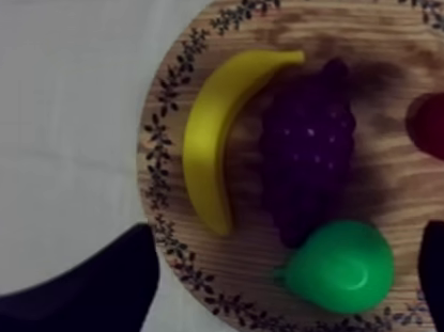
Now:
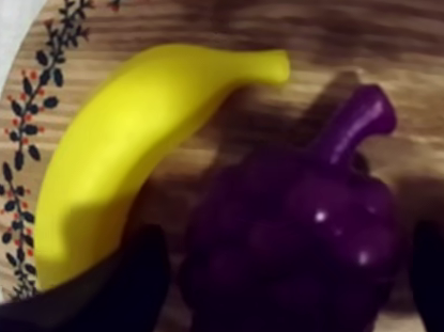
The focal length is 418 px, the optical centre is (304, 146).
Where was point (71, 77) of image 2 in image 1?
[197, 67]
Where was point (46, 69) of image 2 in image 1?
[183, 64]
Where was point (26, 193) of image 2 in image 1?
[167, 129]
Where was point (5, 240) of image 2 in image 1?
[149, 157]
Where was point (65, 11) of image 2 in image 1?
[193, 36]
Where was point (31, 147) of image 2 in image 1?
[172, 104]
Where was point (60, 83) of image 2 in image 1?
[191, 70]
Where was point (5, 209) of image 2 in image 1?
[151, 140]
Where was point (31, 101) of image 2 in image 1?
[173, 80]
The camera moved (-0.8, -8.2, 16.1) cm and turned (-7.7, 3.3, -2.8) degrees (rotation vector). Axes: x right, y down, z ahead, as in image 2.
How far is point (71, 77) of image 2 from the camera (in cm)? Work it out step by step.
Same point in image 1: (197, 67)
Lens distortion: too large to triangulate
Estimated depth ~ 14.0 cm
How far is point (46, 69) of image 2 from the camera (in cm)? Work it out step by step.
Same point in image 1: (183, 64)
Lens distortion: too large to triangulate
Estimated depth ~ 14.0 cm
